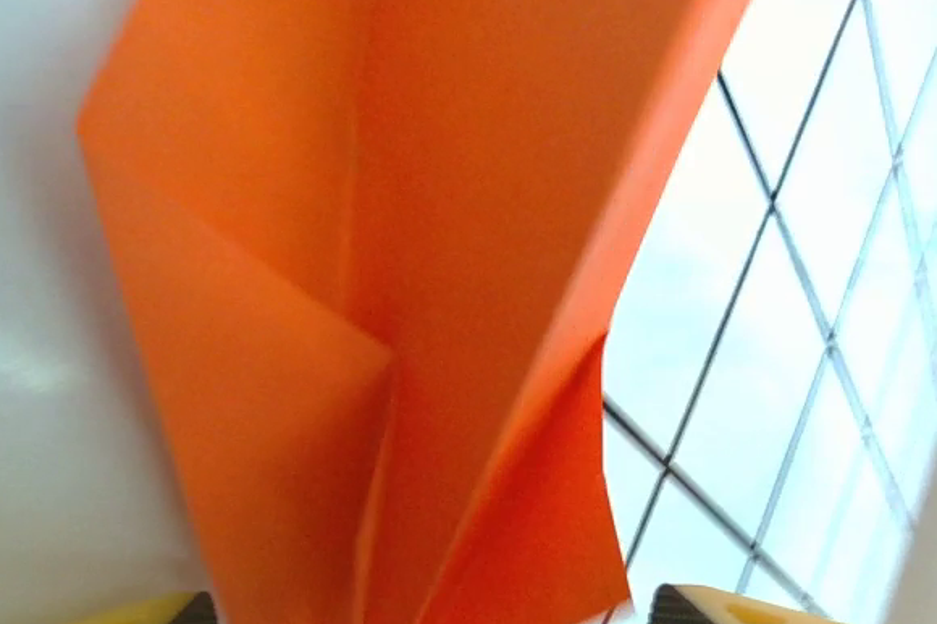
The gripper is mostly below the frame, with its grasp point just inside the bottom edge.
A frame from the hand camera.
- Along the gripper's pointing direction, would the orange paper at (378, 202) lie beyond a 8.9 centimeters advance?
- Nope.
- What left/right and up/down correction puts the orange paper at (378, 202) dead ahead of the jaws (cm)? Tell me briefly.
- Approximately 0.9 centimeters to the left and 5.3 centimeters up.
